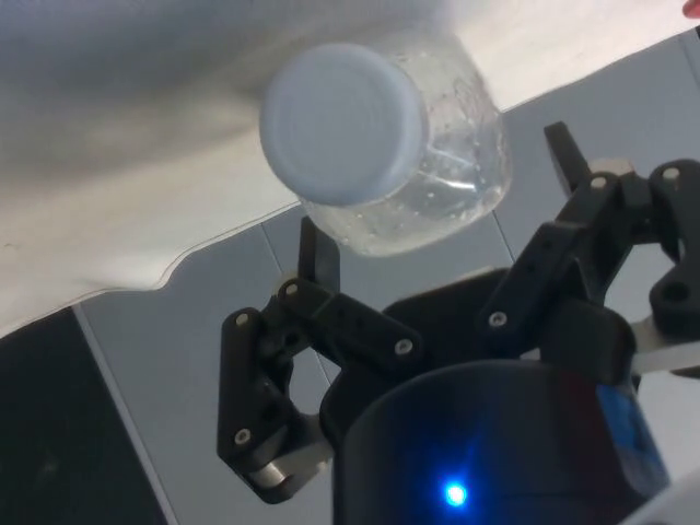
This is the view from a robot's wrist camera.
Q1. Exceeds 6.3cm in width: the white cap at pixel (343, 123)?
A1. no

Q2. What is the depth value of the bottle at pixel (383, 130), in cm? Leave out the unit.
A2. 12.9

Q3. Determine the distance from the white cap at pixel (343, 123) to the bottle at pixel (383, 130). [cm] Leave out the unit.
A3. 0.8

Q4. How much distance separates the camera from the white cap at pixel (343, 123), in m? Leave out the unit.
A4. 0.129

